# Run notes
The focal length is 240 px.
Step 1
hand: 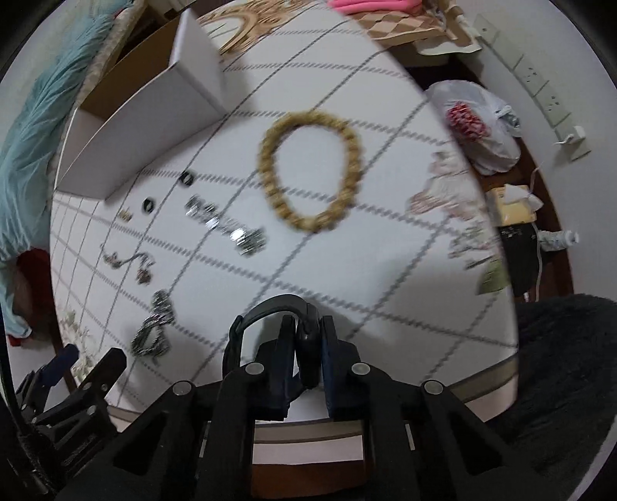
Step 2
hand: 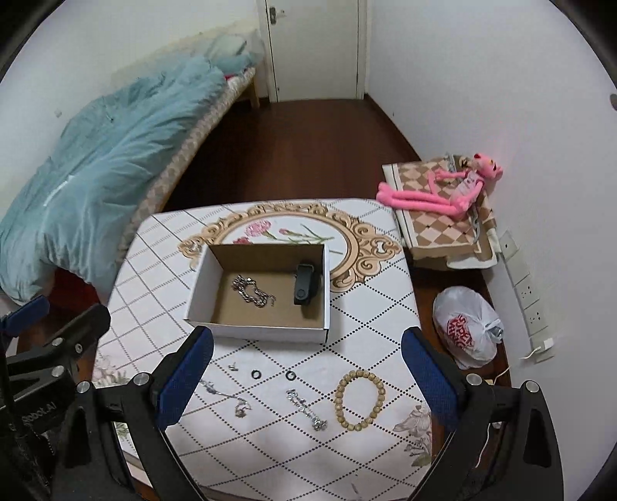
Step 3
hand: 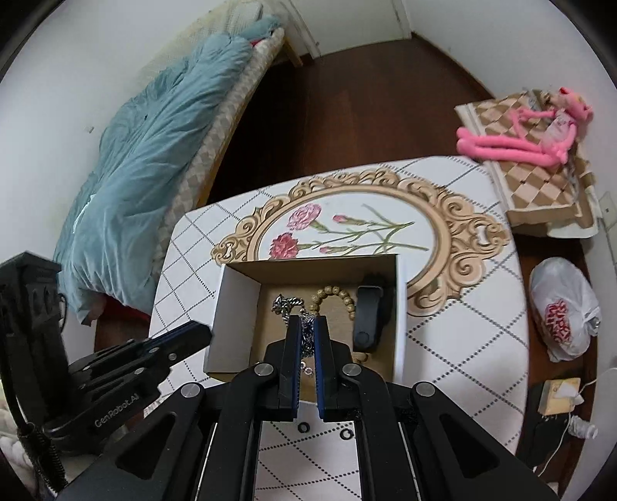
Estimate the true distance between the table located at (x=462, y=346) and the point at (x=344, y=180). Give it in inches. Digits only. 9.8
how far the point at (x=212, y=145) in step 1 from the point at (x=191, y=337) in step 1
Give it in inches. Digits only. 5.7
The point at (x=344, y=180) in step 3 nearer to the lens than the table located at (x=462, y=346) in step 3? no
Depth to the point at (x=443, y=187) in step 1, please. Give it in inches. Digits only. 4.8
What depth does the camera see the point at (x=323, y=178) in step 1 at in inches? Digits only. 5.4
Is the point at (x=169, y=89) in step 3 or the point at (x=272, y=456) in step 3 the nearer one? point at (x=272, y=456) in step 3
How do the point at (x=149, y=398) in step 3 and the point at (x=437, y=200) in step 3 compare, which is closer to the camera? point at (x=149, y=398) in step 3
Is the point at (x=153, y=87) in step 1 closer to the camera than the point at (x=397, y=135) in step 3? yes
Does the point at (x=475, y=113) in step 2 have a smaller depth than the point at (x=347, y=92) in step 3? yes
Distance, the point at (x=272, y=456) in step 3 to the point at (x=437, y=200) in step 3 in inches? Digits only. 14.1
